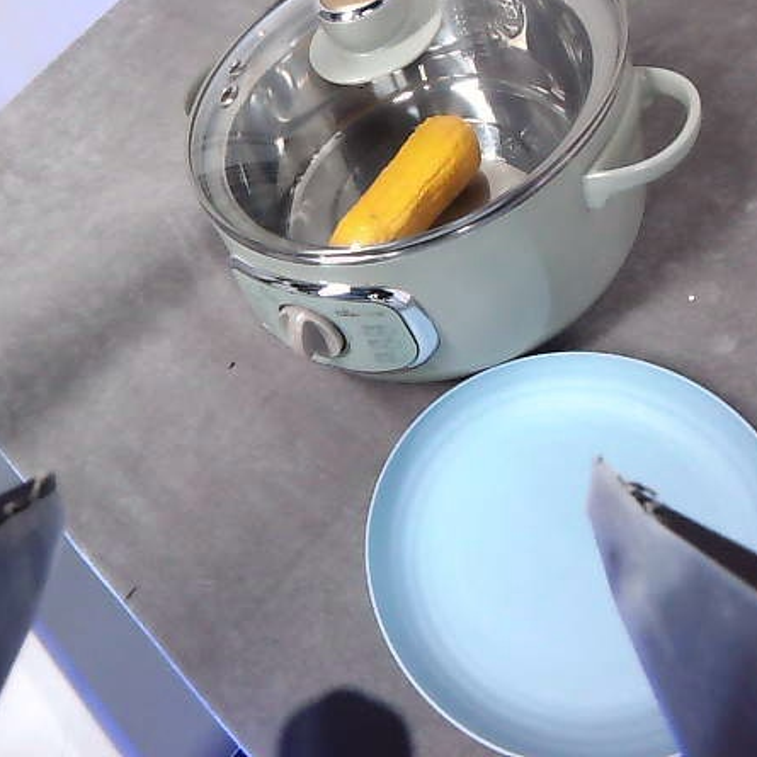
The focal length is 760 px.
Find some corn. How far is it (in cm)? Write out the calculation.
Location: (434, 162)
Edge pixels: (383, 171), (437, 215)
Apparent size = sqrt((437 - 383)^2 + (215 - 171)^2) = 70 px
Real size ≈ 4.0 cm
Distance from the camera = focal length * real size / apparent size = 760 * 4.0 / 70 = 43.4 cm
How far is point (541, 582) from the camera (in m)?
0.376
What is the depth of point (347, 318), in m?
0.385
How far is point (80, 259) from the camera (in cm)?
64.1
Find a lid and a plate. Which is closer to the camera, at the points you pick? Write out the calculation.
Lid: at (499, 34), depth ≈ 46.5 cm
Plate: at (502, 628), depth ≈ 37.1 cm
Comparison: 37.1 < 46.5
Closer: plate
